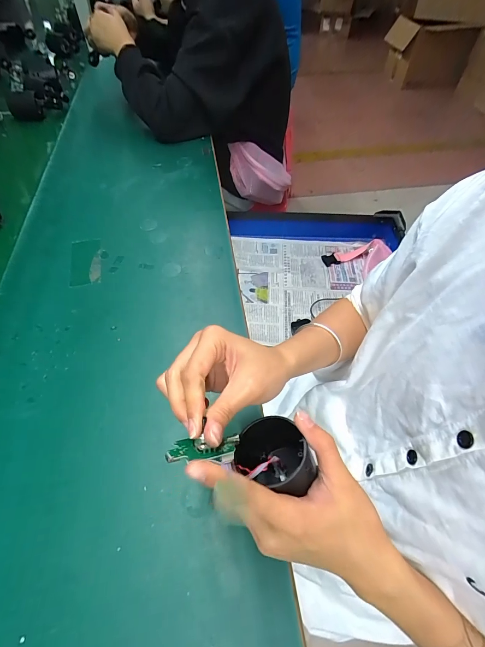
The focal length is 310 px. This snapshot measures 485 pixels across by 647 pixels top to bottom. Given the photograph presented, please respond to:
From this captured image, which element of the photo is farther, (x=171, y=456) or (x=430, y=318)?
(x=430, y=318)

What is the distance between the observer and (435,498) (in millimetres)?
235

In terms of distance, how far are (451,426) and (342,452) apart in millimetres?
152

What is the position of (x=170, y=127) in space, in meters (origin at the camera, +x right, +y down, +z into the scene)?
(-0.171, -0.465, 0.735)

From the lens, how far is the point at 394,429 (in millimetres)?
295

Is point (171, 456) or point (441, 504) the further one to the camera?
point (441, 504)

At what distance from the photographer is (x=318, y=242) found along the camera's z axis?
0.910 meters

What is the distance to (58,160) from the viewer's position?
65.6 cm

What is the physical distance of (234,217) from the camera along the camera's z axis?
0.875m

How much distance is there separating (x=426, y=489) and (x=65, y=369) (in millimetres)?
390

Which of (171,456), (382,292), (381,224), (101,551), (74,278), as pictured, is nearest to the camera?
(171,456)

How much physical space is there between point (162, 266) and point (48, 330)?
0.180 meters

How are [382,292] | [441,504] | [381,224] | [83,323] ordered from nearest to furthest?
1. [441,504]
2. [382,292]
3. [83,323]
4. [381,224]

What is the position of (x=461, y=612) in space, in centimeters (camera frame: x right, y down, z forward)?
(16.1, 21.3, 22.8)

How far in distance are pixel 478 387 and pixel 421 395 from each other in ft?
0.155

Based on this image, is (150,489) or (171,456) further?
(150,489)

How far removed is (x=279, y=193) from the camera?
3.102 feet

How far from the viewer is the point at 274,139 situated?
0.897 meters

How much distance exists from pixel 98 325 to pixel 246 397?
27.6cm

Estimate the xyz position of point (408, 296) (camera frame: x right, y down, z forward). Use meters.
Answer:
(0.150, -0.024, 0.278)

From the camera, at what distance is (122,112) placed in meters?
0.736

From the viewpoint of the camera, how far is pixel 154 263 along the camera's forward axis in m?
0.484

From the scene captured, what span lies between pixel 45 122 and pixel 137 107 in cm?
37.3
